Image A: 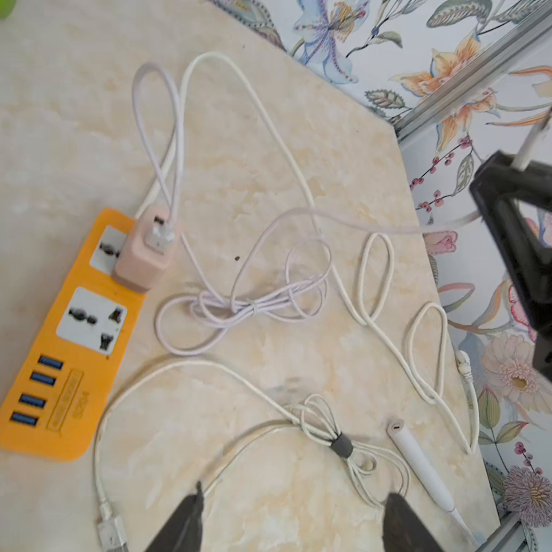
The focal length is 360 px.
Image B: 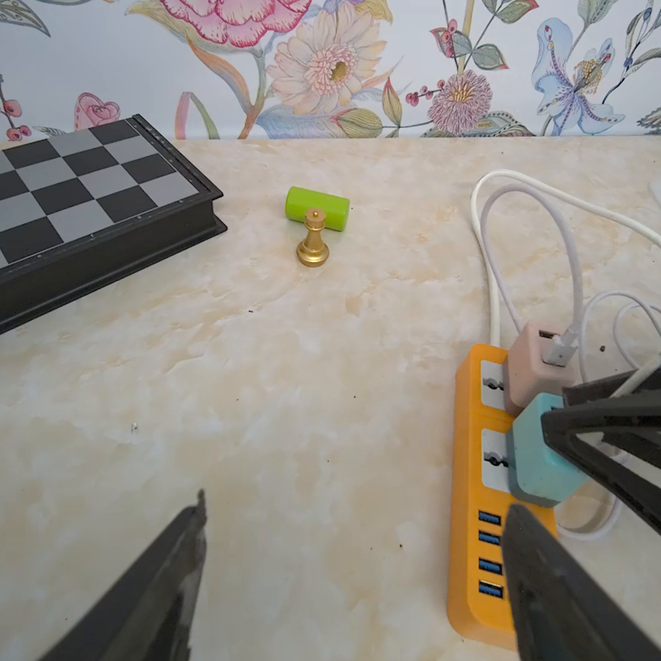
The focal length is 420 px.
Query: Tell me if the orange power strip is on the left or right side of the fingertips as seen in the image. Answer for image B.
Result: right
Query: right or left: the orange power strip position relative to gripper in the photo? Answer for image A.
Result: left
